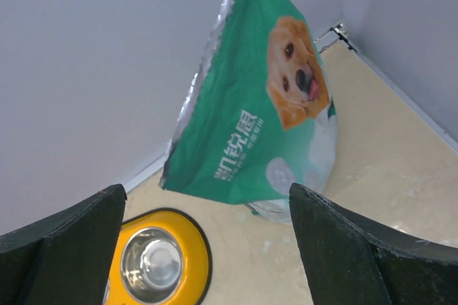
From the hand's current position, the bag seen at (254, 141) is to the right.
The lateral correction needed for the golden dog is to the right.
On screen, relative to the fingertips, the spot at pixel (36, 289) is lower.
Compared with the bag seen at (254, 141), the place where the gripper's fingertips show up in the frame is lower.
